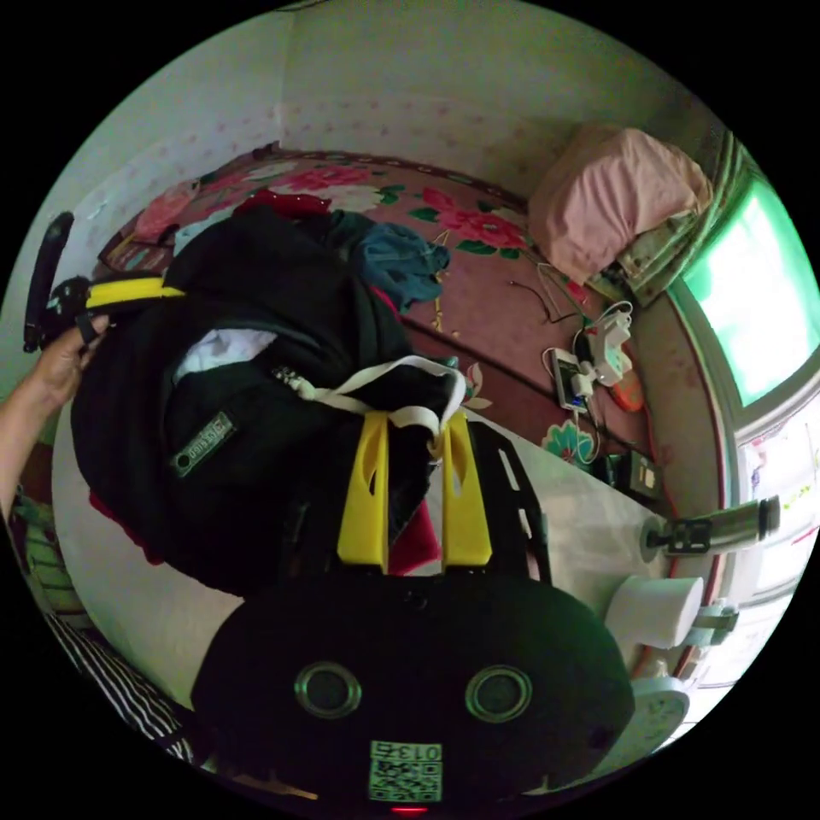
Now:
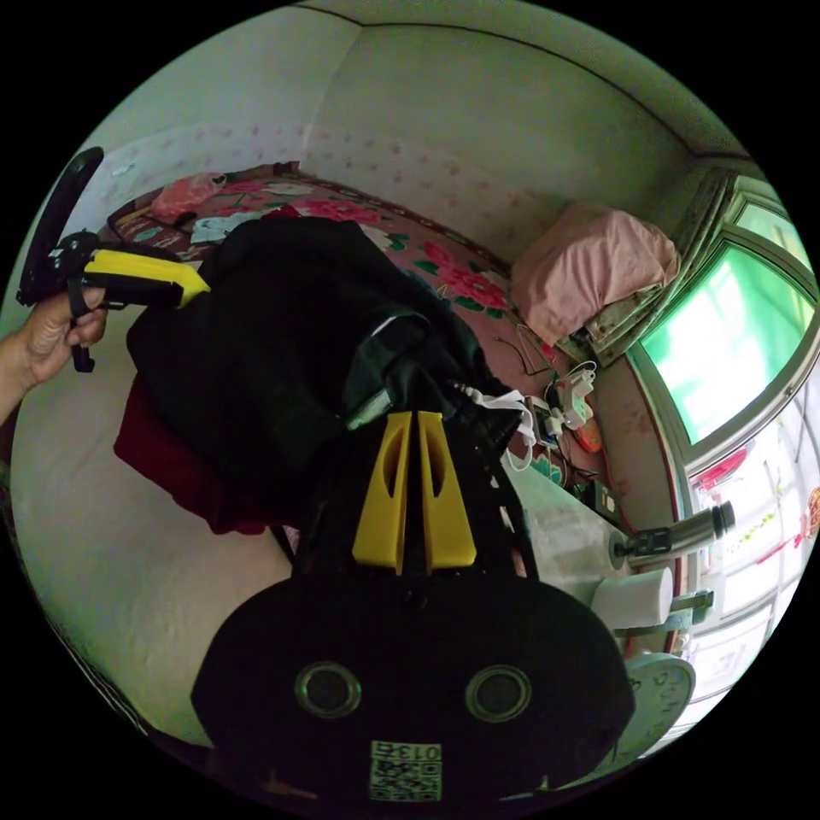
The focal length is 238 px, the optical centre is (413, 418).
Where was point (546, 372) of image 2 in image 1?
[574, 317]
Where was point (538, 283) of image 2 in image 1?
[556, 215]
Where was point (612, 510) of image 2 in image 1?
[650, 485]
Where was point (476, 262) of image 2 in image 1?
[485, 201]
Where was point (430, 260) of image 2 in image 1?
[430, 206]
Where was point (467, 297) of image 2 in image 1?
[475, 240]
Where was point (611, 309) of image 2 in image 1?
[644, 239]
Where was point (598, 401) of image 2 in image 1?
[638, 348]
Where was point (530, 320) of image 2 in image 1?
[553, 257]
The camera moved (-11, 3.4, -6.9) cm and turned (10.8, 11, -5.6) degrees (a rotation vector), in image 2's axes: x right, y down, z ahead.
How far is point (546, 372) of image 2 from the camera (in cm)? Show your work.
Match in image 1: (574, 317)
Lens distortion: too large to triangulate
Depth ≈ 94.3 cm
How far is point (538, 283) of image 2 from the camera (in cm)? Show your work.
Match in image 1: (556, 215)
Lens distortion: too large to triangulate
Depth ≈ 100.9 cm
